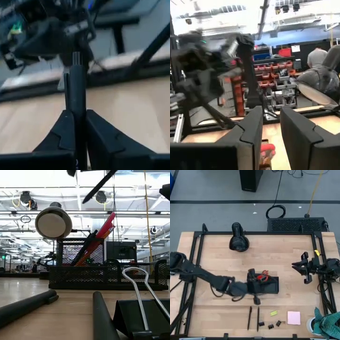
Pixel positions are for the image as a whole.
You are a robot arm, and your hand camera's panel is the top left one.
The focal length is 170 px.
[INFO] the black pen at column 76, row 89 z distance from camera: 10 cm.
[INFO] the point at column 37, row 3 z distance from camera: 28 cm.
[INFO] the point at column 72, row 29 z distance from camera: 28 cm.
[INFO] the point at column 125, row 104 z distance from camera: 44 cm.
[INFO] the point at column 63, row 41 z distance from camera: 28 cm.
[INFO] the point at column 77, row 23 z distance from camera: 28 cm.
